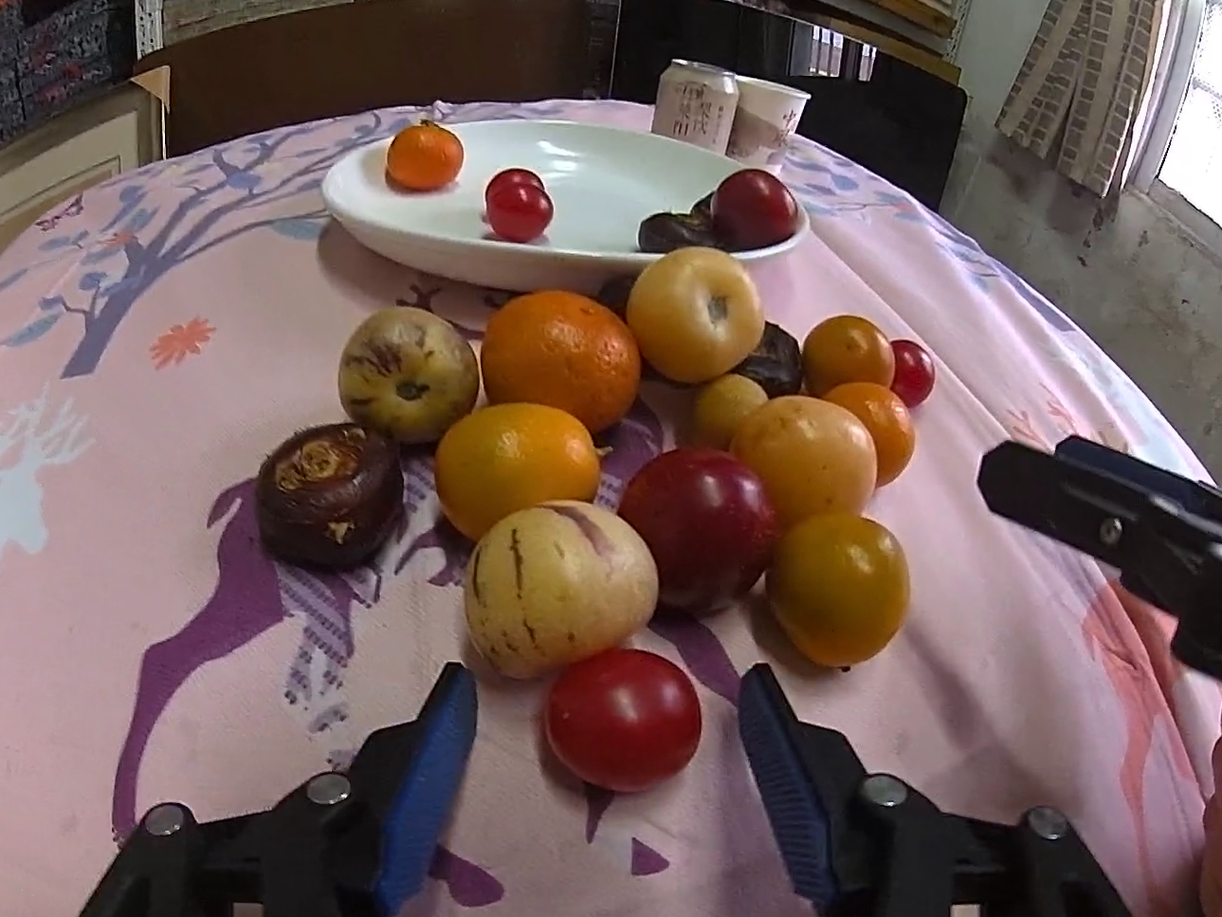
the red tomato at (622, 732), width 0.031 meters
